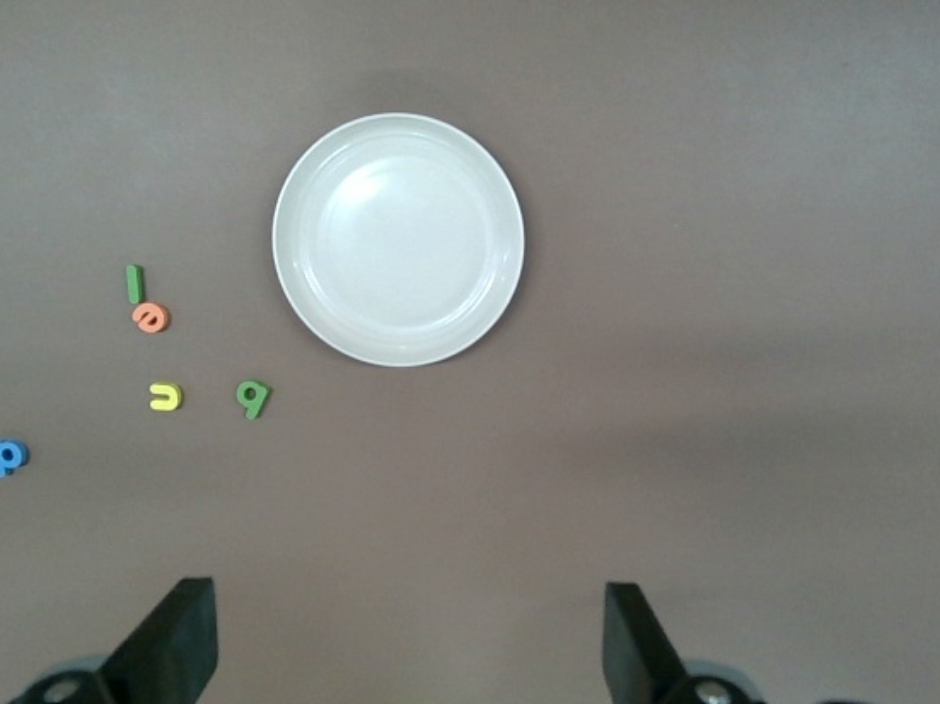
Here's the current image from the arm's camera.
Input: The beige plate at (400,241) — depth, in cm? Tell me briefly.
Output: The z-distance from the camera to the beige plate at (400,241) is 54.1 centimeters.
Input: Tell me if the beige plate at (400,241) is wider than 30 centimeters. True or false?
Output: false
